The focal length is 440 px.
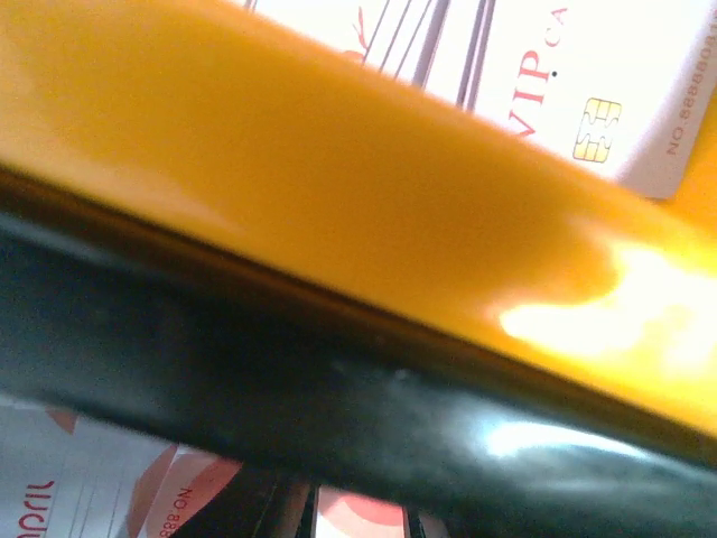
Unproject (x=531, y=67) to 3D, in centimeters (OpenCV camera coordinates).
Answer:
(3.1, -3.6, 7.7)

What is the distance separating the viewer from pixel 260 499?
62 millimetres

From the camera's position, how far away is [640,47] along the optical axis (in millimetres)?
82

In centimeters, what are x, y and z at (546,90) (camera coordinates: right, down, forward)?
(3.4, -3.3, 7.9)

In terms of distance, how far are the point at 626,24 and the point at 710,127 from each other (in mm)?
31

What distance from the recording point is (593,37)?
78 millimetres

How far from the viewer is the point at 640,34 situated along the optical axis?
81mm

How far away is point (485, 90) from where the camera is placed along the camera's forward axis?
77mm

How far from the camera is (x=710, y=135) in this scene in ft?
0.300

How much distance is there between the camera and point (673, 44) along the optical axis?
8.4cm

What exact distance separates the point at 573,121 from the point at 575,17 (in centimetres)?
1.8

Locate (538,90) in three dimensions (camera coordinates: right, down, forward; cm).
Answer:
(3.3, -3.3, 7.9)

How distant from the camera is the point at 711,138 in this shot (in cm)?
9.1

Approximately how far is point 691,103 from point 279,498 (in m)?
0.108

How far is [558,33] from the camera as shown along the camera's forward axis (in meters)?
0.076
